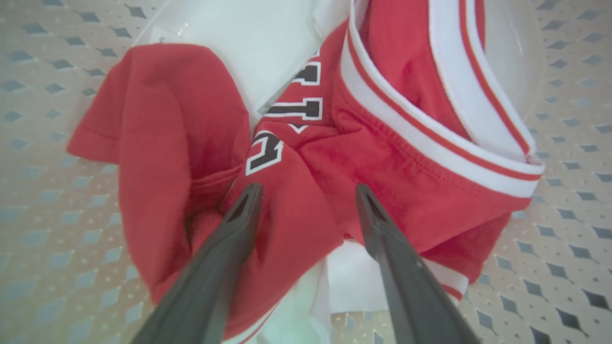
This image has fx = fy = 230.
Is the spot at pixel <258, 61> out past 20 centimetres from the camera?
No

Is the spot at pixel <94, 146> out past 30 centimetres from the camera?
No

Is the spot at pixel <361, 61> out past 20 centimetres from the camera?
No

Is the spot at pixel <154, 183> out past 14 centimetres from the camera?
No

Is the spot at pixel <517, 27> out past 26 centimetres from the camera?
No

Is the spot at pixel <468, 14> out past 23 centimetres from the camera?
No

